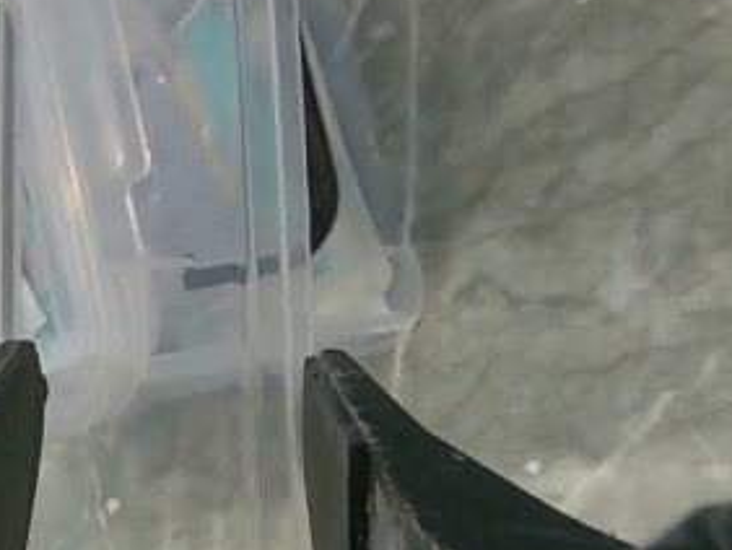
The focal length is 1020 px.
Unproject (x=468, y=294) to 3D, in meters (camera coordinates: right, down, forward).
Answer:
(0.029, 0.005, 0.305)

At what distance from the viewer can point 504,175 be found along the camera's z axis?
29.4 centimetres

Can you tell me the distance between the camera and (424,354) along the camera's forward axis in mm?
316

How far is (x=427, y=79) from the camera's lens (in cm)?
30.7

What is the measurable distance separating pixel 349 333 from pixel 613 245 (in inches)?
3.61

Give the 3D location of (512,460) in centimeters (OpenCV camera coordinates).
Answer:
(4.0, 5.2, 30.0)

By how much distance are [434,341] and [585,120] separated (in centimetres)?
7.9

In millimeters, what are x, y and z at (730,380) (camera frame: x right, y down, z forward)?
(86, 25, 261)

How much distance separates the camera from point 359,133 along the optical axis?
1.063 feet

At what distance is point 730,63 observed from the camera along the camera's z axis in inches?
10.00

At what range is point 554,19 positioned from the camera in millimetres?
281

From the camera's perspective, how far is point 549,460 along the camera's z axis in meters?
0.293

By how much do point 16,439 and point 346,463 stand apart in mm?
49

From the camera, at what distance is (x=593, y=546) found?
7.9cm

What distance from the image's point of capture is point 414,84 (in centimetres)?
31.1

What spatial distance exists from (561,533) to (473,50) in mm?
231

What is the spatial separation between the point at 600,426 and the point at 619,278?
0.040m
